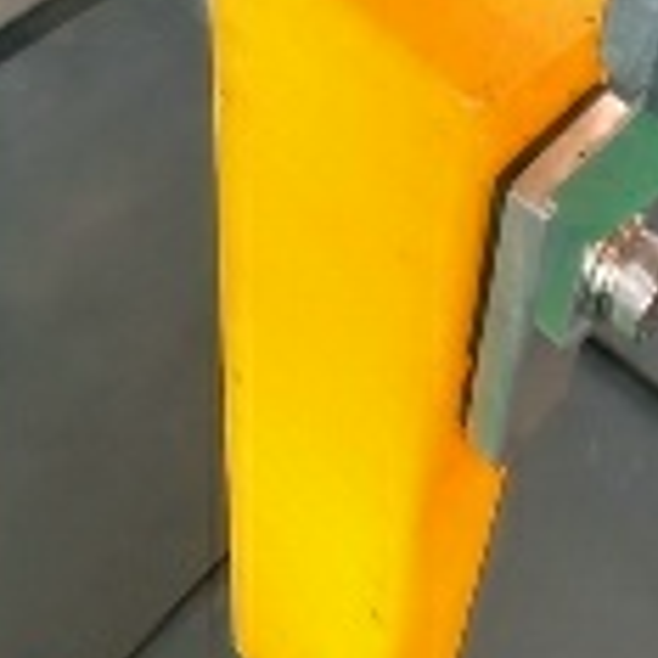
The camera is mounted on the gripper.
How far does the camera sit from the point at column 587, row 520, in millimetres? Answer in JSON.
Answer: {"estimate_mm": 471}
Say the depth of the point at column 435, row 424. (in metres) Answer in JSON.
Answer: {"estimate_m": 0.146}
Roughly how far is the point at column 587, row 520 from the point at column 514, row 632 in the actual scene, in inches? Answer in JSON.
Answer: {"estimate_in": 2.7}
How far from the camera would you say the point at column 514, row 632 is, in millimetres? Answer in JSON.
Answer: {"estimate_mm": 435}
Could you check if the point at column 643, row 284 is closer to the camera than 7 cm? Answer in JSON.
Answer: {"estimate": false}
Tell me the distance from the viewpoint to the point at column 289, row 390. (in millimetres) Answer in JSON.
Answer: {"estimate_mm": 168}
